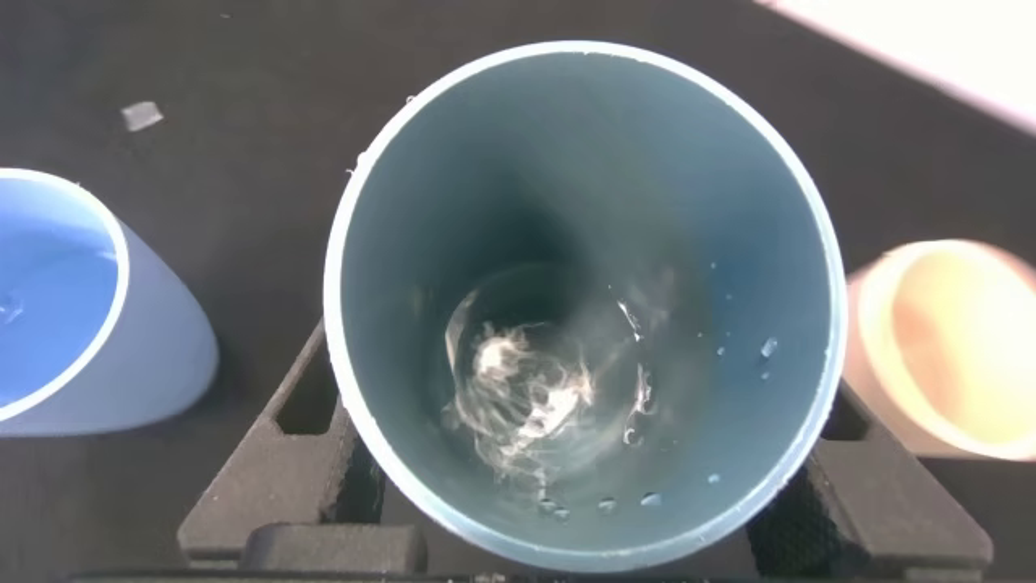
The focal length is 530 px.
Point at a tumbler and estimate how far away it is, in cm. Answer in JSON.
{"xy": [729, 211], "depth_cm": 9.4}
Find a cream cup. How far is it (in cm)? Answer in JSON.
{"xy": [955, 347], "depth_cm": 20.9}
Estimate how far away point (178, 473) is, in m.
0.23
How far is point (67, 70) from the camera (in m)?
0.28
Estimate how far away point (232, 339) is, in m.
0.25
